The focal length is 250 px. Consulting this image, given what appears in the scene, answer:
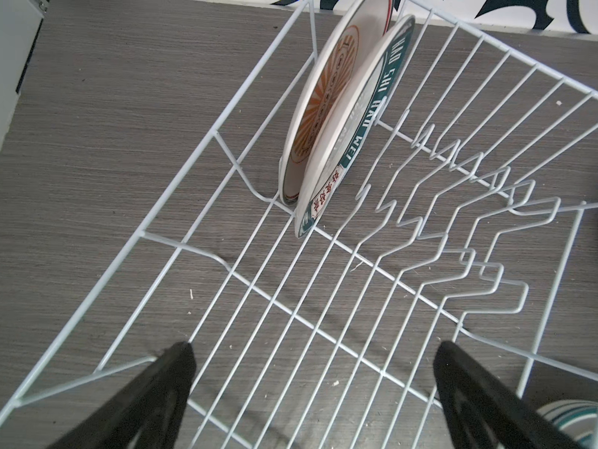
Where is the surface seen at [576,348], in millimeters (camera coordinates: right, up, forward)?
(309, -130, 269)

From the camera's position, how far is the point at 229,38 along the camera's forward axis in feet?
1.12

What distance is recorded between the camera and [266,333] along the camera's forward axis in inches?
10.59

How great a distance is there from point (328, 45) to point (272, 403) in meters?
0.29

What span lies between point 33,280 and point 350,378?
0.35 metres

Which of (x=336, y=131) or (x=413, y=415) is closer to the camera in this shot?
(x=336, y=131)

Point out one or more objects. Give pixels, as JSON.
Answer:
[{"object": "dish rack", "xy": [143, 234]}]

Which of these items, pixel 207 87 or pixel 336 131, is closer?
pixel 336 131

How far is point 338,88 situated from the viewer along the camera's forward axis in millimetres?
170

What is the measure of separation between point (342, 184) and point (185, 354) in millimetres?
240

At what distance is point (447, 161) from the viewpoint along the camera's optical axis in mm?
299

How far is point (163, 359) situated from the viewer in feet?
0.30

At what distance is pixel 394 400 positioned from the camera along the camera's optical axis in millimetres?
258

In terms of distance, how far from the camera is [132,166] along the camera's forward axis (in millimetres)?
307

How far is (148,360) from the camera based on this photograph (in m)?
0.26

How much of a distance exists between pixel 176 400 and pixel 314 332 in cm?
18.6

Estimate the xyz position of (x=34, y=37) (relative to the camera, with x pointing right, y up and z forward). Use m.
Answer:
(-0.406, 0.269, 0.393)

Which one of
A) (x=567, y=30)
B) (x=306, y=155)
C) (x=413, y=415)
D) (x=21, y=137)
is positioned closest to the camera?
(x=306, y=155)
